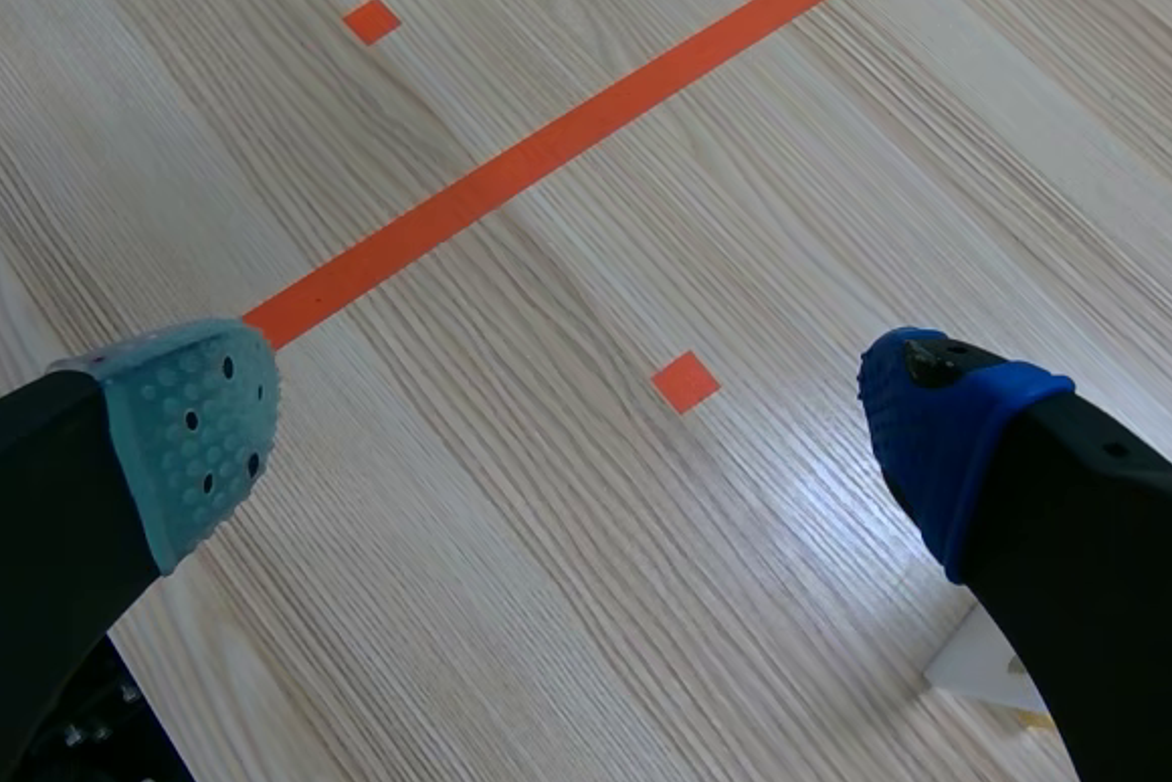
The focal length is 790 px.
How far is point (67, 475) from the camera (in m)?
0.084
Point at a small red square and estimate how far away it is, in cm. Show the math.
Location: (681, 380)
Opposite edges: (665, 399), (705, 368)
Span in pixels = √((705 - 665)² + (399 - 368)²) = 51 px
True span ≈ 2.0 cm
Distance from the camera = focal length · true span / span in pixels = 790 · 2.0 / 51 = 31.0 cm
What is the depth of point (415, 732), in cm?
25.7
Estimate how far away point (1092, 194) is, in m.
0.358
